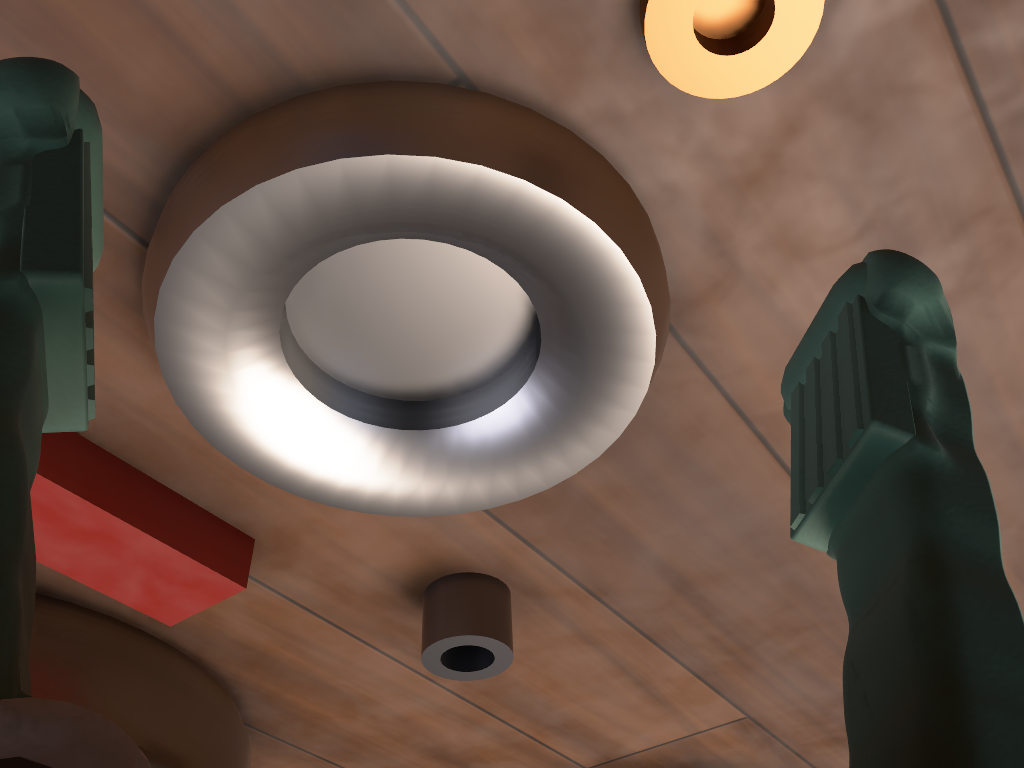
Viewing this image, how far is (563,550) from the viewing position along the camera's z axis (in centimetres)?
44.4

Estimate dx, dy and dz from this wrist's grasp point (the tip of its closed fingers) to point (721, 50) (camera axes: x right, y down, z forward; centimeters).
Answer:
(6.3, -7.3, 12.7)

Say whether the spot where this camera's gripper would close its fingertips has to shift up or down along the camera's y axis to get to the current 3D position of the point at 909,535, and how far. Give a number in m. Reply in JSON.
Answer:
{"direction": "down", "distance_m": 0.036}

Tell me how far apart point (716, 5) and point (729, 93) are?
0.079ft

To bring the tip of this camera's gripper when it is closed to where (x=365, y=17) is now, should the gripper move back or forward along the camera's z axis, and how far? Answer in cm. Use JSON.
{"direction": "forward", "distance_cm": 12.3}

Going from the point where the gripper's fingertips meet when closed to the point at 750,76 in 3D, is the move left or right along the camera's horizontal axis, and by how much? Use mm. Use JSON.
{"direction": "right", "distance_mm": 72}

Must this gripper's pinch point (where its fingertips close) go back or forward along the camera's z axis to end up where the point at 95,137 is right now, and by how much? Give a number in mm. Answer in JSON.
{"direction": "back", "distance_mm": 21}

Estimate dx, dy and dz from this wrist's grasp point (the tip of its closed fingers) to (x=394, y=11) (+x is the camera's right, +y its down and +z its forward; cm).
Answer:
(-2.8, -8.3, 12.2)

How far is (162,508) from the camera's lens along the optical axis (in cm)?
39.1

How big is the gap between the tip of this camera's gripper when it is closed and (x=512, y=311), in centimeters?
20.2

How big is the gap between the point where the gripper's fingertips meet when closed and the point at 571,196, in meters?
0.143

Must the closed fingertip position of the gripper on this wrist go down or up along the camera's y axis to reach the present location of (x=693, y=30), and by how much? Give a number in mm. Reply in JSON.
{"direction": "up", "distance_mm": 76}

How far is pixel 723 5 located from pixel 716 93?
23mm

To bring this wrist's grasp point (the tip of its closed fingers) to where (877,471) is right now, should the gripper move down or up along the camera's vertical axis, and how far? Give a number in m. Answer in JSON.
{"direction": "down", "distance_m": 0.030}

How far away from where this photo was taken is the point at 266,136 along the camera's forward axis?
0.266 metres

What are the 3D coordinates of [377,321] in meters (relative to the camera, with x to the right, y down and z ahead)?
(-0.048, -0.022, 0.337)

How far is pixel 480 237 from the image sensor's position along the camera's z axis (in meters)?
0.280

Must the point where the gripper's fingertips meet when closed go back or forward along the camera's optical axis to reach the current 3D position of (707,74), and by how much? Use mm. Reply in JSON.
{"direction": "forward", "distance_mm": 129}

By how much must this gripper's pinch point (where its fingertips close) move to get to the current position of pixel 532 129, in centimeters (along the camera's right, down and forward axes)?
(1.0, -5.4, 13.6)

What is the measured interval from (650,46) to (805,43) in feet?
0.140
